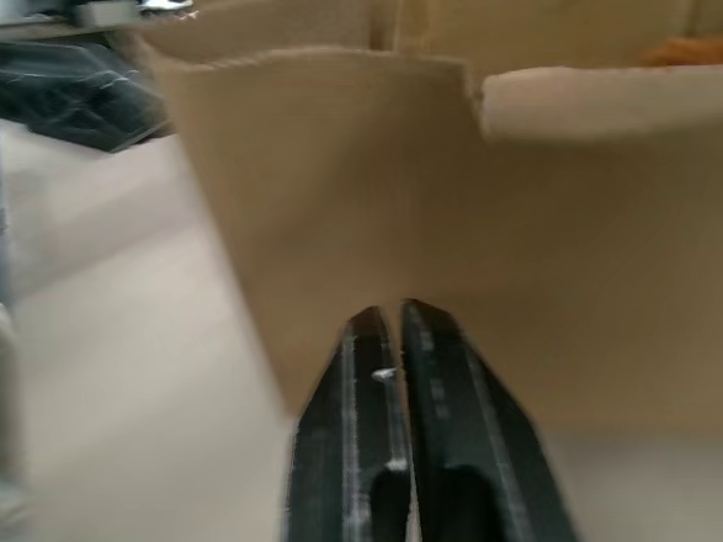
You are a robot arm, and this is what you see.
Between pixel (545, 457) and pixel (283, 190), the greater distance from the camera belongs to pixel (283, 190).
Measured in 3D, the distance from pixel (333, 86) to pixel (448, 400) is 4.7 centimeters.
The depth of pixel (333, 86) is 7.0 centimeters.
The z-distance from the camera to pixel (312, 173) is 8.2 centimeters.
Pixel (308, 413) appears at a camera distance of 6.7 centimeters.
